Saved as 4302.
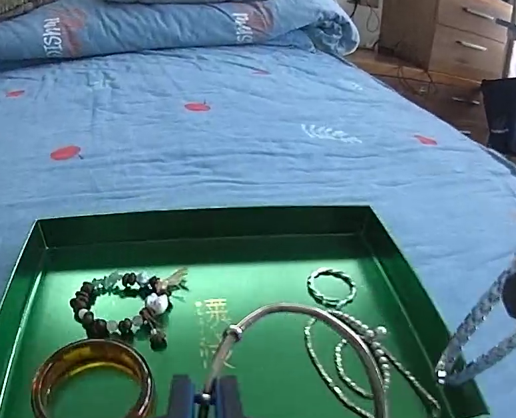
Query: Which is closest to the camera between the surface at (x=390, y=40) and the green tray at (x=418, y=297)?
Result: The green tray at (x=418, y=297)
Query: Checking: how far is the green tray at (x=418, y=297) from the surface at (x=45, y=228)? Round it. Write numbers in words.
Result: Thirty-one centimetres
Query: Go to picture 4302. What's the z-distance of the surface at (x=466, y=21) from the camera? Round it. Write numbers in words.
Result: One hundred forty-eight centimetres
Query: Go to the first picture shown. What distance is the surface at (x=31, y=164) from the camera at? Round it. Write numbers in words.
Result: Forty-seven centimetres
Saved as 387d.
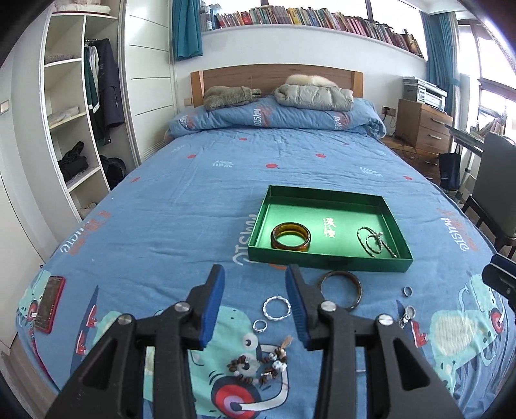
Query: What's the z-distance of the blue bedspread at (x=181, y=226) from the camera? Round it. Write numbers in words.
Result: Forty-three centimetres
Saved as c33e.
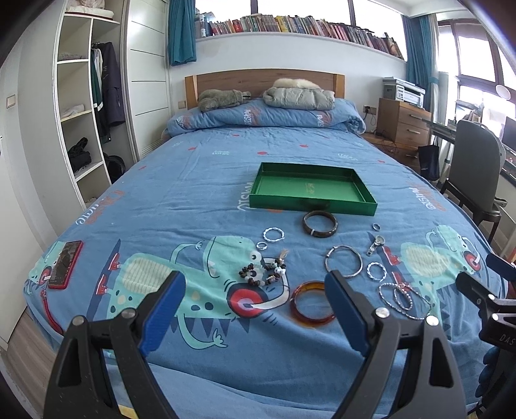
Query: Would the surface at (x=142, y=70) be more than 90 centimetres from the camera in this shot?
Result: Yes
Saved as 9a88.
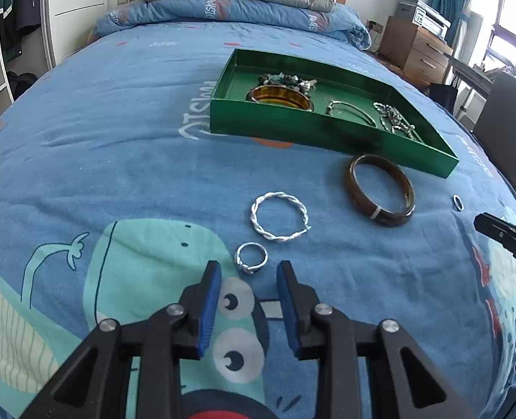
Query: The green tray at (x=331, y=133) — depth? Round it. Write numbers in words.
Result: Nineteen centimetres
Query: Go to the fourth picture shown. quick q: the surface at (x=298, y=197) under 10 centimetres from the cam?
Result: No
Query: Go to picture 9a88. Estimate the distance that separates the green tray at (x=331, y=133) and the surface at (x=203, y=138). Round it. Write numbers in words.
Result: Eleven centimetres
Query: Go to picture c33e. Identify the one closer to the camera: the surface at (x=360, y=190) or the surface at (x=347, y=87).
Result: The surface at (x=360, y=190)
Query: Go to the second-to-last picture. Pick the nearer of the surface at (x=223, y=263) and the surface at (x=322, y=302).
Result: The surface at (x=322, y=302)
